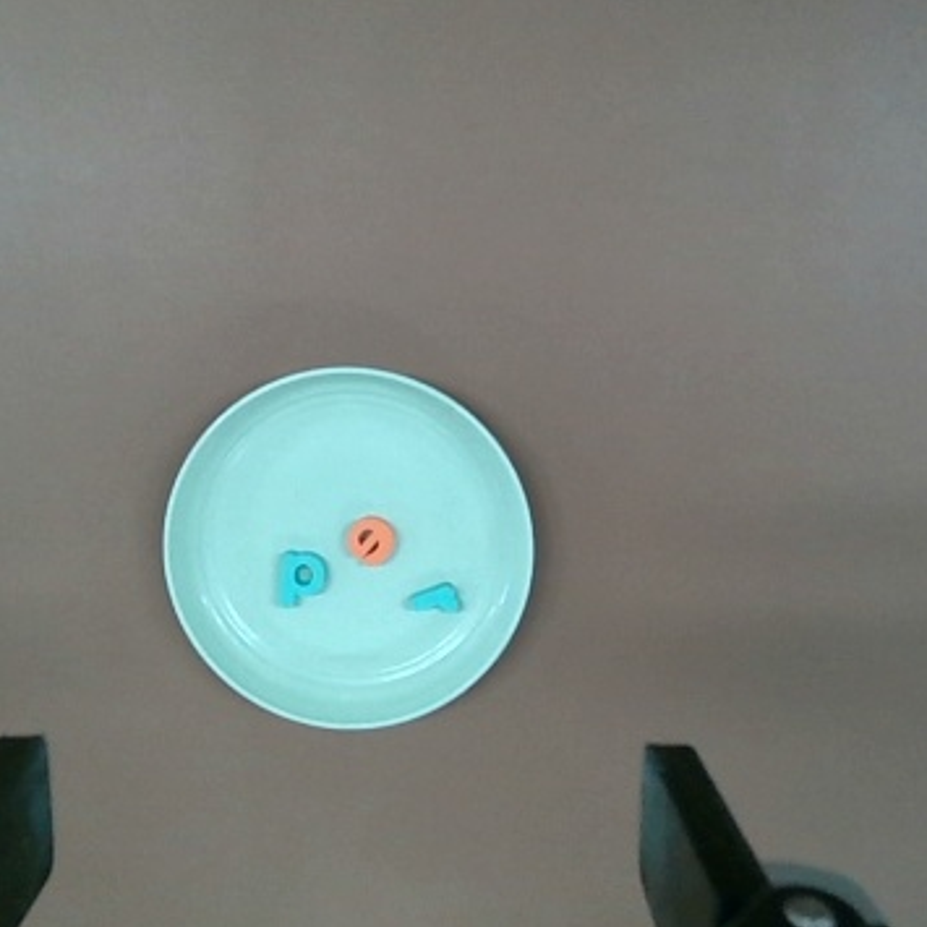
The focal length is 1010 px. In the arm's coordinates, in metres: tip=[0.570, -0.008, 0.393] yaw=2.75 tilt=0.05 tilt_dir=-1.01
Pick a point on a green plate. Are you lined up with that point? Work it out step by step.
Green plate: pixel (325, 447)
Spot straight below the gripper: (427, 448)
Error right in the picture ~ -0.056 m
Error up in the picture ~ 0.000 m
Picture right, in the arm's axes = (cos(yaw), sin(yaw)) = (cos(2.75), sin(2.75)) = (-0.924, 0.382)
Picture up, in the arm's axes = (-sin(yaw), cos(yaw)) = (-0.382, -0.924)
Move = error right * picture right + error up * picture up = -0.056 * (-0.924, 0.382) + 0.000 * (-0.382, -0.924) = (0.052, -0.021) m
Goal = tip + move = (0.570, -0.008) + (0.052, -0.021) = (0.622, -0.029) m
Length of the move = sqrt(0.052**2 + (-0.021)**2) = 0.056 m
Lined up (within 0.02 m)? 0.056 >= 0.02, so no
